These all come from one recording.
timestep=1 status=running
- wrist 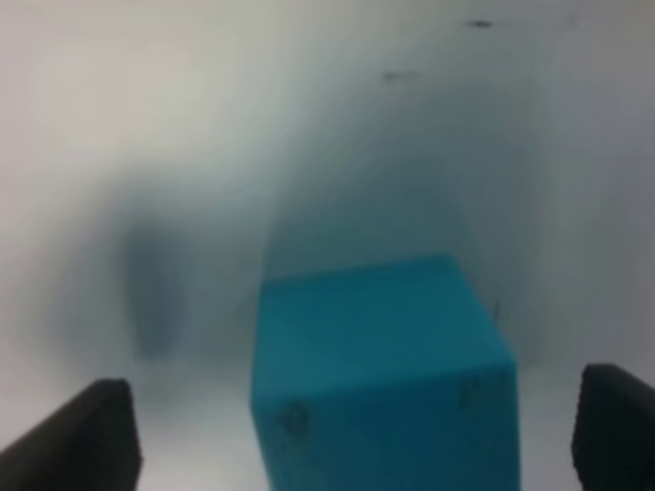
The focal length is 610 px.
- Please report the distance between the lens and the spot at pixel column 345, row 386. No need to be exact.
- approximately 9 centimeters
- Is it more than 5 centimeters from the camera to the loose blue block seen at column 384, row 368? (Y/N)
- Y
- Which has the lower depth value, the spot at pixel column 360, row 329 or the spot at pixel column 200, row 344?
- the spot at pixel column 360, row 329
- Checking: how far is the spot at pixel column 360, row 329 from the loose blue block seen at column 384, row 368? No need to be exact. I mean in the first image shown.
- approximately 1 centimeter
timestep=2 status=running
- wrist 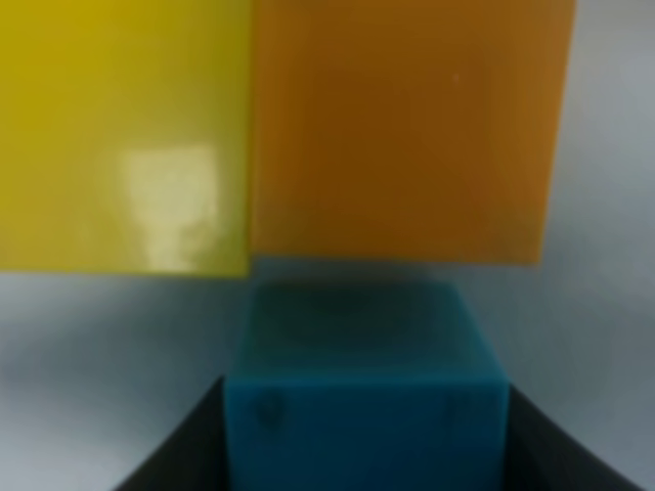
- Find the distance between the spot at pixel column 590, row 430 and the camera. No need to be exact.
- approximately 11 centimeters
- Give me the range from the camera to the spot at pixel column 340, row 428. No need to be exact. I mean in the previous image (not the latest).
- approximately 9 centimeters
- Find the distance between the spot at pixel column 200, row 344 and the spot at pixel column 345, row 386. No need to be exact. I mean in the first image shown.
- approximately 5 centimeters
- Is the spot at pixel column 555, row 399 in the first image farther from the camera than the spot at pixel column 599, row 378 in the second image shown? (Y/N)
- Y
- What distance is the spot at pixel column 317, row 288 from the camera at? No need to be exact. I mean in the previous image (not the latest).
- approximately 12 centimeters
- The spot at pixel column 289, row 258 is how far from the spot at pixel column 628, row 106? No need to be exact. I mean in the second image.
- approximately 7 centimeters
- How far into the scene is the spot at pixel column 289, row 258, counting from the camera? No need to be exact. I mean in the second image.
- approximately 12 centimeters
